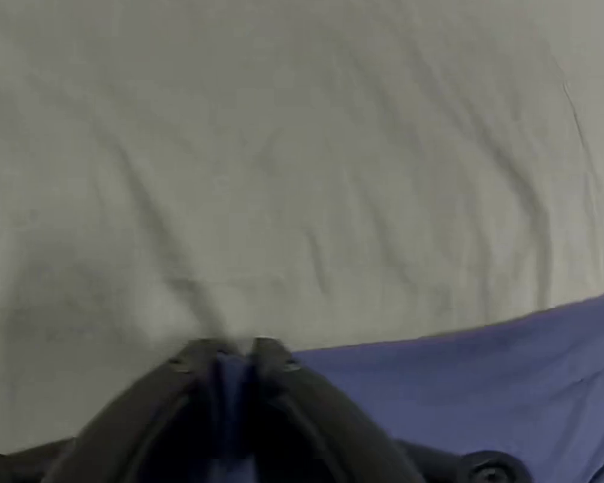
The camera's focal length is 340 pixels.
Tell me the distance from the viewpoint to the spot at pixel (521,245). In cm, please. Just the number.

17.7

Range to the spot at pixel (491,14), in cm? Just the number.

22.9

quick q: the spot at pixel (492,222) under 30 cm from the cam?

Yes.

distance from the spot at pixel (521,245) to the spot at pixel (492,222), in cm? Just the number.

2.7

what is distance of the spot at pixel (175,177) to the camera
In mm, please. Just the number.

129

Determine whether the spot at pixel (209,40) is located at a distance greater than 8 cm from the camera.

Yes.

